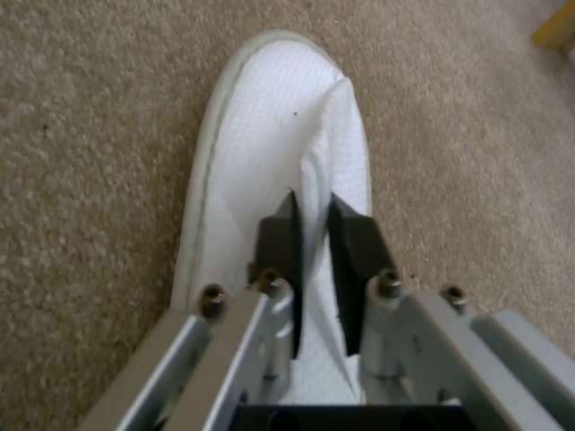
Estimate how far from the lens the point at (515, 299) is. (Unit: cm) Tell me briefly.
Looks like 24.4 centimetres.
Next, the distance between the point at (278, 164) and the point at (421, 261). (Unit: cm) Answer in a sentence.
It's about 12.5 centimetres.
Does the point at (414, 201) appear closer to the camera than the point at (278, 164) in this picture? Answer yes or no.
No.
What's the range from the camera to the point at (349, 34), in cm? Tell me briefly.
26.9 centimetres or so.
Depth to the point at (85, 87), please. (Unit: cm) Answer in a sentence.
The point at (85, 87) sits about 14.1 centimetres away.
